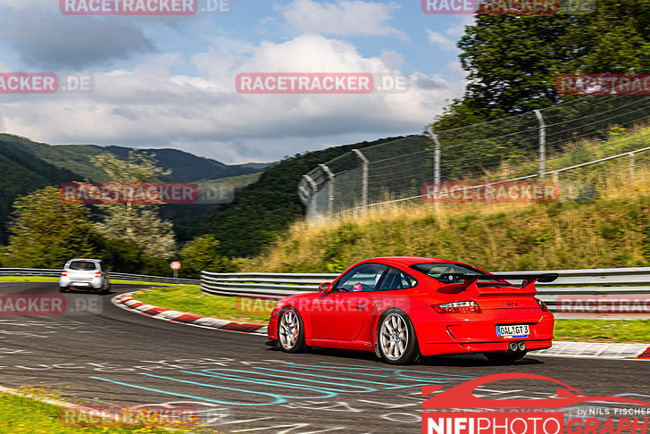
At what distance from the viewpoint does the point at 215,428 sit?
16.4 ft

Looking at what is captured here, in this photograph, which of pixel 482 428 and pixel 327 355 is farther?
pixel 327 355

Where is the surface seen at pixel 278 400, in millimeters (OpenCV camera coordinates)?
(-404, 1583, 6236)

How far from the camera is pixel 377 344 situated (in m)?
8.81

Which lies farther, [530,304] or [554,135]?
[554,135]

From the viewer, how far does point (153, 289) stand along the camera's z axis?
32.0 m

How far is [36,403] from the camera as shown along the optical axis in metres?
5.70

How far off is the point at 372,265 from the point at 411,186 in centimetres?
1100

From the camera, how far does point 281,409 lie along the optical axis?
228 inches

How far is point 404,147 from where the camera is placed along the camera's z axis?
1996 centimetres

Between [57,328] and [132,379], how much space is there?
22.6 feet

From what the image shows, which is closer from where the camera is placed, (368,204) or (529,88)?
(368,204)

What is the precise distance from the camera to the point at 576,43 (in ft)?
104

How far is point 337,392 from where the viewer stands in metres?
6.64

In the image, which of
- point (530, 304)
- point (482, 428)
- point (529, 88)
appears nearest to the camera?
point (482, 428)

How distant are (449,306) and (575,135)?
10.0 meters

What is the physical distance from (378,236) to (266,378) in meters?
13.3

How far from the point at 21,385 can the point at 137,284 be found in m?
44.0

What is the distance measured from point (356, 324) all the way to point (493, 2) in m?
28.1

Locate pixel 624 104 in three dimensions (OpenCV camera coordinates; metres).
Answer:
(6.75, -2.53, 16.28)

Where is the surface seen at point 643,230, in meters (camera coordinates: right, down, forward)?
(6.34, 0.28, 14.38)

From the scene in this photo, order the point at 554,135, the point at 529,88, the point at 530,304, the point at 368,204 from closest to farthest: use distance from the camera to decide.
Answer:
the point at 530,304 → the point at 554,135 → the point at 368,204 → the point at 529,88

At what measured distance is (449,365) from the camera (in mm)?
8563
